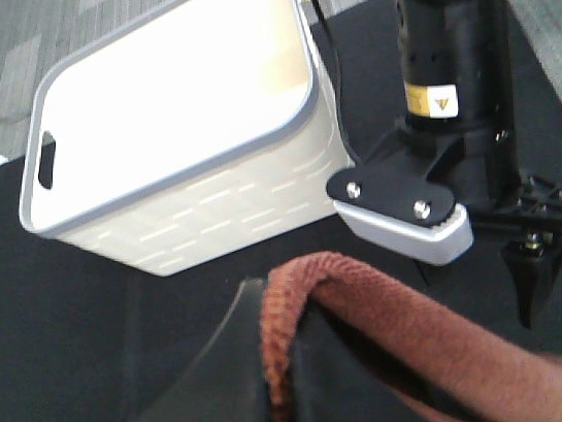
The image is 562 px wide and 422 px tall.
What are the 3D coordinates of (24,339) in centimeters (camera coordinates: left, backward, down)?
(38.2, -76.8, 19.1)

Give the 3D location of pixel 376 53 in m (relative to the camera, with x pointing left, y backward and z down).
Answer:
(-0.133, -0.702, -0.219)

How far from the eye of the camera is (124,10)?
2387mm

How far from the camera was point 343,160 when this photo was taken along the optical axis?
0.56 m

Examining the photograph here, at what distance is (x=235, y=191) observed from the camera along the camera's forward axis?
53.4 cm

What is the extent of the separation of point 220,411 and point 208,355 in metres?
0.02

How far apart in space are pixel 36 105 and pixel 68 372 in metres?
0.36

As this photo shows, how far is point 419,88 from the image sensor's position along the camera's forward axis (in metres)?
0.30

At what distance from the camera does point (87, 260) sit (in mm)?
778

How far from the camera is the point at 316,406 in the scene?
0.07m

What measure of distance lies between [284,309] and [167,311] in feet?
1.99

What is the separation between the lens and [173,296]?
683mm

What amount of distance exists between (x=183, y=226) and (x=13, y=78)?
2.47m

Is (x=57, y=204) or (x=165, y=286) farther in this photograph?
(x=165, y=286)

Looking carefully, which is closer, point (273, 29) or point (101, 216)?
point (101, 216)

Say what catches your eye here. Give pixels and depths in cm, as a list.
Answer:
- white basket [200,194]: 52.7 cm

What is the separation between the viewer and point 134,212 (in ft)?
1.75

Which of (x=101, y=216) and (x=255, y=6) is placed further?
(x=255, y=6)
